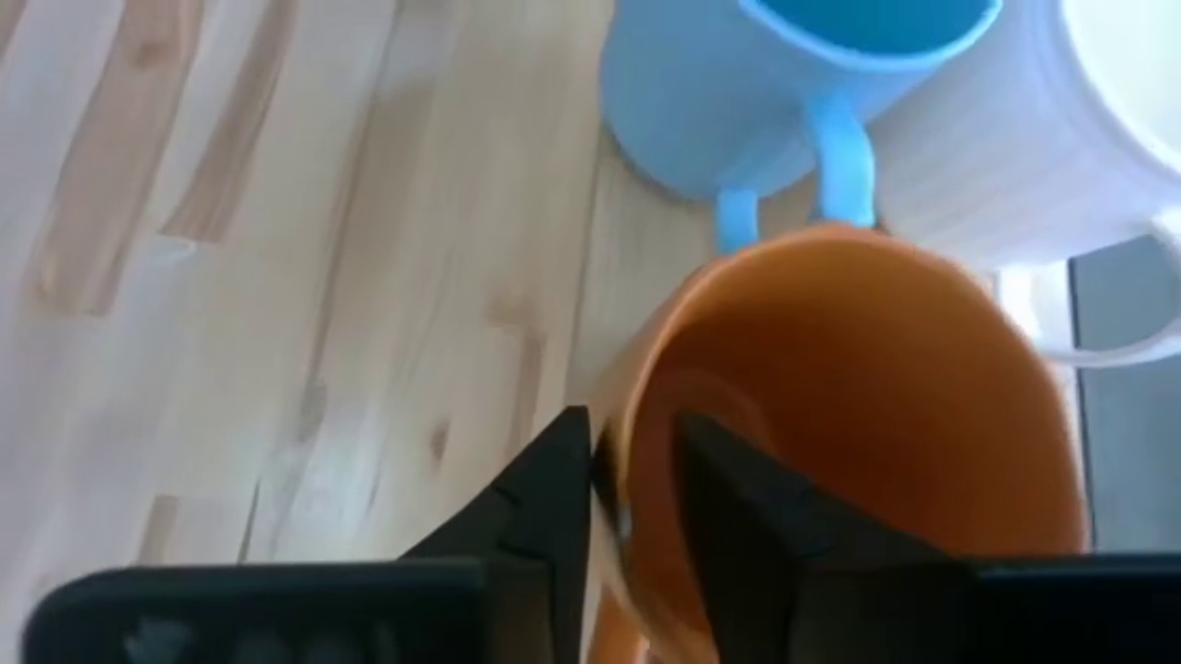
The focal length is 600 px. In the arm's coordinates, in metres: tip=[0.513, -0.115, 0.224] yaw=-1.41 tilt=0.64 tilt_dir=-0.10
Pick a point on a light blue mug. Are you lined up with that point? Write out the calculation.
Light blue mug: at (775, 83)
Going straight down, the gripper lands at: (527, 466)
Gap right in the picture ~ 0.033 m
Gap up in the picture ~ 0.079 m
Picture right, in the arm's axes = (cos(yaw), sin(yaw)) = (cos(-1.41), sin(-1.41)) = (0.160, -0.987)
Picture up, in the arm's axes = (-sin(yaw), cos(yaw)) = (0.987, 0.160)
Move = gap right * picture right + gap up * picture up = 0.033 * (0.160, -0.987) + 0.079 * (0.987, 0.160) = (0.083, -0.020) m
Target = tip + move = (0.513, -0.115) + (0.083, -0.020) = (0.596, -0.135) m
Distance to move = sqrt(0.083**2 + (-0.020)**2) = 0.085 m
Lined up (within 0.02 m)? 0.085 >= 0.02, so no
